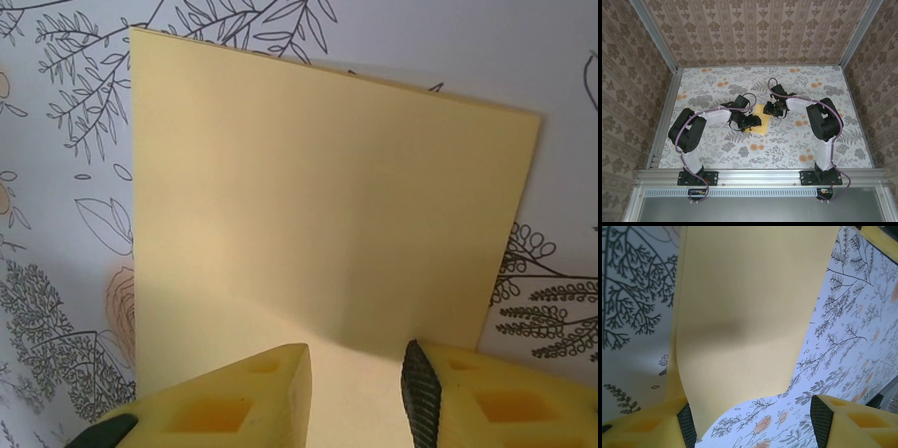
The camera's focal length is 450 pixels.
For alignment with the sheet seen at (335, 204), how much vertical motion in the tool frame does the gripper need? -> 3.0 centimetres up
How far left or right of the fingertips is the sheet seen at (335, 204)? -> 0.6 centimetres left
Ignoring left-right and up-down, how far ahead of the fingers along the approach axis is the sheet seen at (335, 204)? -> 1.2 centimetres
